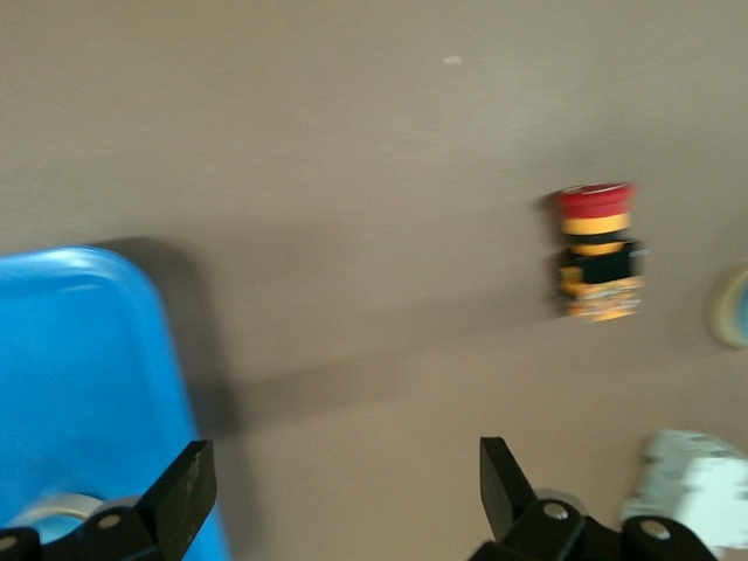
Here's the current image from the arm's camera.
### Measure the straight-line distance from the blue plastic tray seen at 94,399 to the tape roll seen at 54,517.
71 mm

